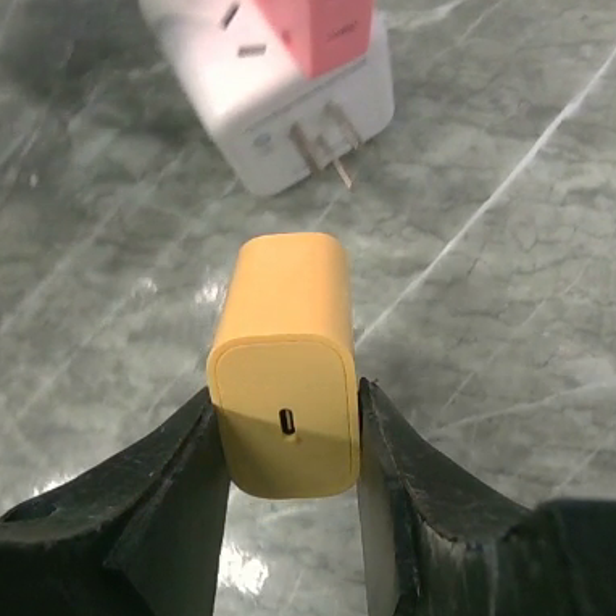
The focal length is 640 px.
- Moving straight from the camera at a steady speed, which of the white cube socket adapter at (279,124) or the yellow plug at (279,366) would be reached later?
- the white cube socket adapter
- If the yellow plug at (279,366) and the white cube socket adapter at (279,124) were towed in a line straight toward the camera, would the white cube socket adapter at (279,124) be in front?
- no
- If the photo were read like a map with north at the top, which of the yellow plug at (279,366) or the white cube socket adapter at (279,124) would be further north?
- the white cube socket adapter
